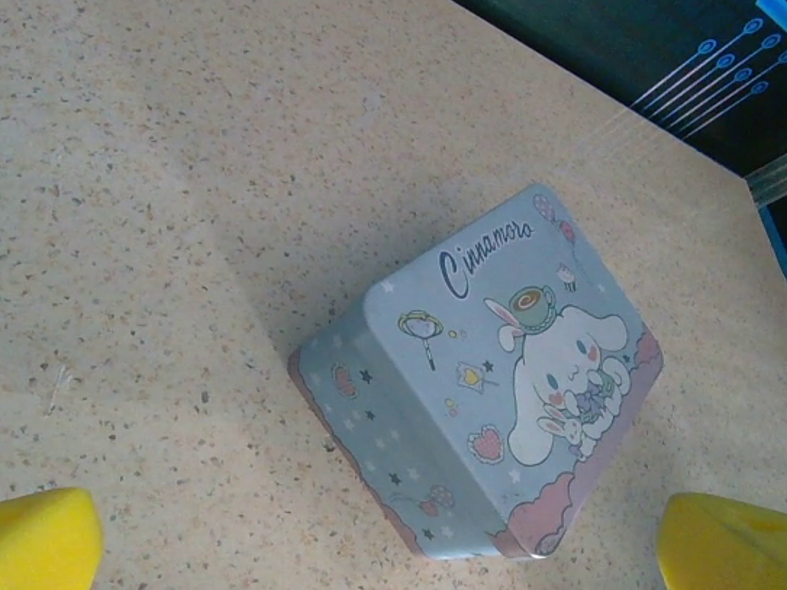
How much do the fingers need to go left or right to get in line with the cinnamoroll tin box near (486,387)?
1. right: 4.5 centimeters
2. left: 4.5 centimeters
1

Determine if the end effector, advanced 30 centimeters along its pointing direction, would still be short of the cinnamoroll tin box near (486,387).
1. No
2. Yes
1

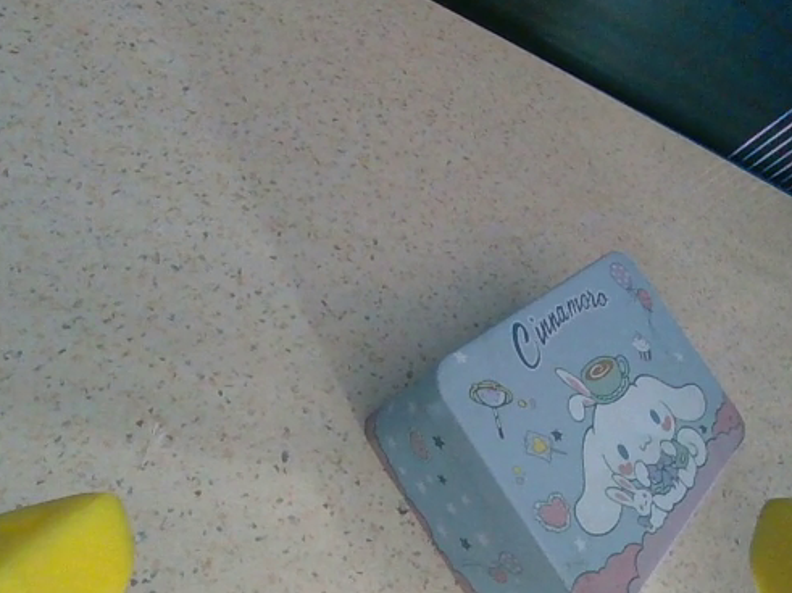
How much do the fingers need to go left or right to get in line with the cartoon lid near (608,431)?
1. left: 8.0 centimeters
2. right: 8.0 centimeters
2

Determine if the end effector, advanced 9 centimeters along its pointing direction, would still be short of the cartoon lid near (608,431).
1. No
2. Yes
2

